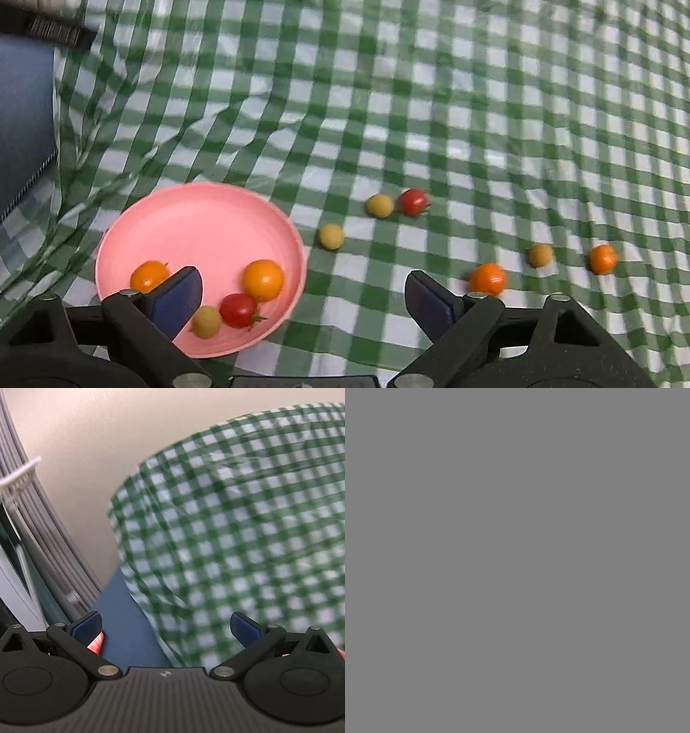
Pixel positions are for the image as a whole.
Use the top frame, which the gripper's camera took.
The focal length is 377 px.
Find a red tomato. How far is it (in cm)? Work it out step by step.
Pixel: (239, 309)
Edges: (232, 293), (247, 329)
Apparent size = √((247 - 232)² + (329 - 293)²) = 39 px
Actual size ≈ 3.3 cm
Depth = focal length × actual size / apparent size = 377 × 3.3 / 39 = 31.9 cm
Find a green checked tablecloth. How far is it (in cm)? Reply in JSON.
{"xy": [409, 50], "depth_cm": 53.5}
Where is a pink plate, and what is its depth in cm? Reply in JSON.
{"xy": [187, 211], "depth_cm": 38.9}
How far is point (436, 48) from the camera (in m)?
0.531
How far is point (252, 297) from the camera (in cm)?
30.8
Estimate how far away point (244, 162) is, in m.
0.462
